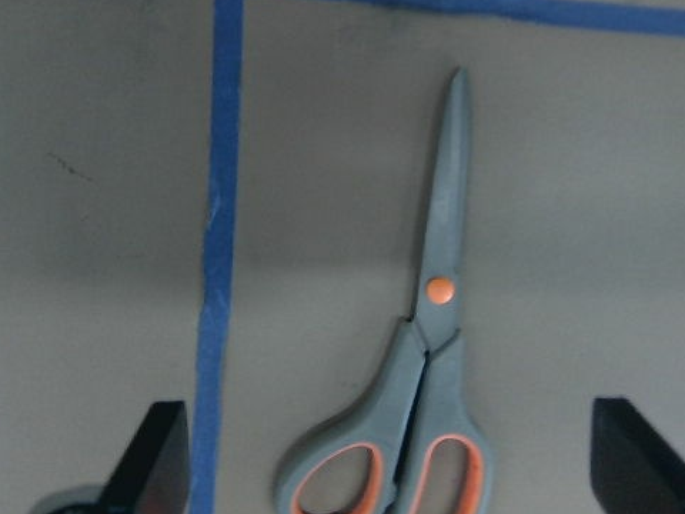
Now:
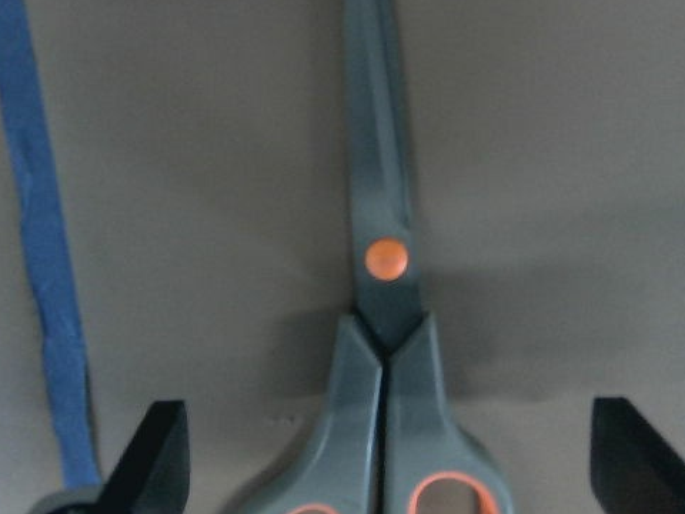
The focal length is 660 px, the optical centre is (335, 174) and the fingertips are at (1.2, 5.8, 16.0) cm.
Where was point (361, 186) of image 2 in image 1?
[431, 240]
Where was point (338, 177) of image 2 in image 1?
[417, 232]
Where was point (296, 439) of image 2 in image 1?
[356, 399]
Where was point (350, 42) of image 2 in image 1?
[443, 153]
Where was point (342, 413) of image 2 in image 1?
[392, 387]
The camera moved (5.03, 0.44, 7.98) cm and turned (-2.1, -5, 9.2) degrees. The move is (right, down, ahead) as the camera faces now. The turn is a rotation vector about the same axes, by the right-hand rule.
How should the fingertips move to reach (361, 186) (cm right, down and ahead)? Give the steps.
Match in image 1: (431, 240)
Lens distortion: small
Without the rotation = (431, 240) rotated by (2.1, 5, -9.2) degrees = (498, 196)
Disparity in x = 498 − 361 = 137 px
Pixels from centre = 498 − 335 = 163 px
Depth = (focal length × move right − pixels from centre × move ahead) ÷ disparity = (660 × 5.03 − 163 × 7.98) ÷ 137 = (3319.8 − 1300.74) ÷ 137 = 2019.06 ÷ 137 = 14.7 cm
Right of the camera = (x − centre x) × depth ÷ focal length = (361 − 335) × 14.7 ÷ 660 = 0.6 cm
Down from the camera = (y − centre y) × depth ÷ focal length = (186 − 174) × 14.7 ÷ 660 = 0.3 cm
From the fingertips = (right, down, depth) − fingertips = (0.6, 0.3, 14.7) − (1.2, 5.8, 16.0) = (-0.6, -5.5, -1.3) cm
Between the fingers? no
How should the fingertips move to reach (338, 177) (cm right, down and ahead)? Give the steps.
Match in image 1: (417, 232)
Lens distortion: small
Without the rotation = (417, 232) rotated by (2.1, 5, -9.2) degrees = (482, 190)
Disparity in x = 482 − 338 = 144 px
Pixels from centre = 482 − 335 = 147 px
Depth = (focal length × move right − pixels from centre × move ahead) ÷ disparity = (660 × 5.03 − 147 × 7.98) ÷ 144 = (3319.8 − 1173.06) ÷ 144 = 2146.74 ÷ 144 = 14.9 cm
Right of the camera = (x − centre x) × depth ÷ focal length = (338 − 335) × 14.9 ÷ 660 = 0.1 cm
Down from the camera = (y − centre y) × depth ÷ focal length = (177 − 174) × 14.9 ÷ 660 = 0.1 cm
From the fingertips = (right, down, depth) − fingertips = (0.1, 0.1, 14.9) − (1.2, 5.8, 16.0) = (-1.1, -5.7, -1.1) cm
Between the fingers? no
